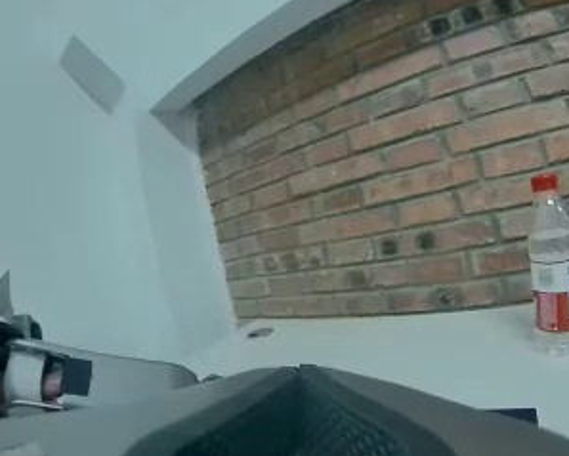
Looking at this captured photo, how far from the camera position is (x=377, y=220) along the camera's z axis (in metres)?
0.619

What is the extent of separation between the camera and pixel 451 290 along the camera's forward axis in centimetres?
53.5

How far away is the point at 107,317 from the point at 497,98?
1.086m

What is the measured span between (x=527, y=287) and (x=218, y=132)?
2.984ft

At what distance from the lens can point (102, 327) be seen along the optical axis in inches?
28.52

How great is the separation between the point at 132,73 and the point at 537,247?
43.07 inches

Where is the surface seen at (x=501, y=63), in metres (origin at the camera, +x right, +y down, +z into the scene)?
(0.418, -0.325, 0.433)

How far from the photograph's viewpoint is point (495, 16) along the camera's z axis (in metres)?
0.419

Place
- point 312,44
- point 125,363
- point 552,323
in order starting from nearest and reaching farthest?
1. point 125,363
2. point 552,323
3. point 312,44

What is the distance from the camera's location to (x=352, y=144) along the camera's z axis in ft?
2.090

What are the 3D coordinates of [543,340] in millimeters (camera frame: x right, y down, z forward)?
(345, 152, 287)

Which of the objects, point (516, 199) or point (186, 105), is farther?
point (186, 105)

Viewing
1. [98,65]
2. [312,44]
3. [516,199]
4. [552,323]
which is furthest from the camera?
[98,65]

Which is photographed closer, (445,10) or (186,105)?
(445,10)

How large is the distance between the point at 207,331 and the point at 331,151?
63.1cm

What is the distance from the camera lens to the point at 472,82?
0.471 meters

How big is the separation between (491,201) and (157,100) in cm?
90.4

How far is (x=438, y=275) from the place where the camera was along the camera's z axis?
550 millimetres

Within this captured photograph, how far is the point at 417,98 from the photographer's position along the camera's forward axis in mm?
540

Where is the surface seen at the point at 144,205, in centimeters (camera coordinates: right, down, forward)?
(-40.4, -6.6, 79.1)

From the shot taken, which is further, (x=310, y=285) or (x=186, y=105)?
(x=186, y=105)

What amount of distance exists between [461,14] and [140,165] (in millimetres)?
895

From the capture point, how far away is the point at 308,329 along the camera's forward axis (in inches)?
26.54
